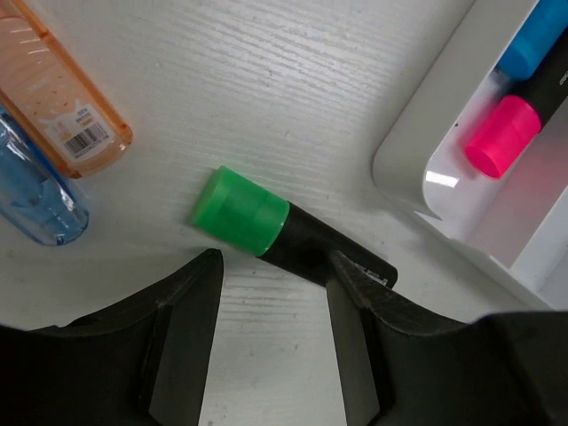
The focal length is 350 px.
Would the green marker located at (x=241, y=213) be farther from the viewpoint than the pink marker located at (x=502, y=136)?
No.

Would the surface at (x=485, y=146) be farther from the viewpoint than the tabletop located at (x=293, y=80)?
Yes.

Would the tray located at (x=396, y=164) be farther from the viewpoint than the surface at (x=394, y=224)?
No.

Would the surface at (x=531, y=264) be farther from the viewpoint than the surface at (x=246, y=202)?
Yes.

